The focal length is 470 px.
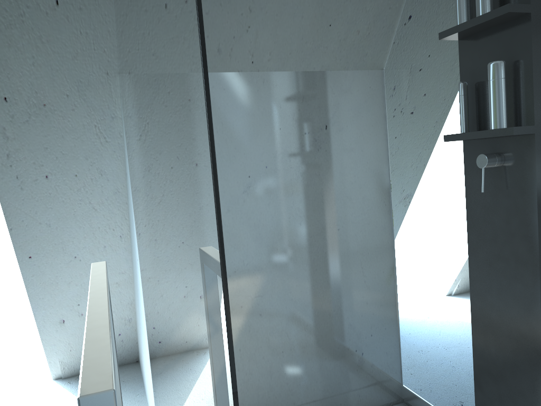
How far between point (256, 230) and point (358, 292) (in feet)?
1.66

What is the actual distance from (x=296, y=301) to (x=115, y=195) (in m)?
0.81

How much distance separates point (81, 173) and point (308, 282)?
3.07 feet

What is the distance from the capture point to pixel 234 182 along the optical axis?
1.68 metres

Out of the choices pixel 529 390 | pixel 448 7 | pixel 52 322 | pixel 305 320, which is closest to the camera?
pixel 529 390

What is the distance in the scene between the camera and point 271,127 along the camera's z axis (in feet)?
5.62

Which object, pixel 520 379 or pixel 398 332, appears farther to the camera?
pixel 398 332

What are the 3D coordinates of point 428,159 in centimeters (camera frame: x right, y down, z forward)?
(56, -15, 166)

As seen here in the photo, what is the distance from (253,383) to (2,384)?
151cm

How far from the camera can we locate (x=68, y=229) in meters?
1.86

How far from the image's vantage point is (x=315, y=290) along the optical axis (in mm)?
1811

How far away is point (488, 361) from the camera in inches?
55.6

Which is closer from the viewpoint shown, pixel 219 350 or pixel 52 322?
pixel 219 350

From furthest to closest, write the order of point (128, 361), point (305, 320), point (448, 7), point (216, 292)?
1. point (128, 361)
2. point (305, 320)
3. point (448, 7)
4. point (216, 292)

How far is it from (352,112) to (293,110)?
248 millimetres

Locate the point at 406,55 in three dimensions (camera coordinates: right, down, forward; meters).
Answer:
(0.50, -0.54, 1.71)

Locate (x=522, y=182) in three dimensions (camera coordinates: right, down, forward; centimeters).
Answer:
(66, -5, 123)

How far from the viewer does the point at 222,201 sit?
1.67 m

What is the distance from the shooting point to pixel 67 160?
1.66 meters

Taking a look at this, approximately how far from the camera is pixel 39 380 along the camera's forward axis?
96.5 inches

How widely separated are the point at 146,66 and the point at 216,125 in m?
0.87

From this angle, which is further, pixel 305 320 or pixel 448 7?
pixel 305 320

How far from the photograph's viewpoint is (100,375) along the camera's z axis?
0.42 metres
